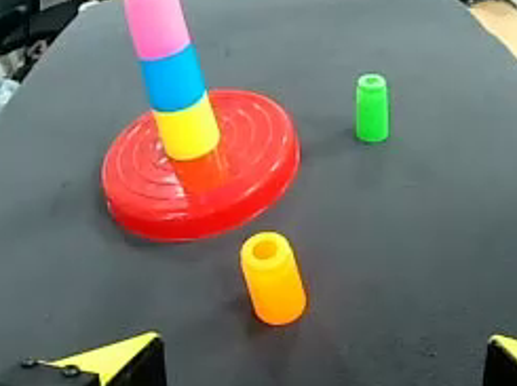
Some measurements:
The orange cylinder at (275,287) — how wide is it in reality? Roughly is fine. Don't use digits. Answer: three centimetres
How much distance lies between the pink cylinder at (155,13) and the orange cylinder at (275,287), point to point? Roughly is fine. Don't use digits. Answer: nineteen centimetres
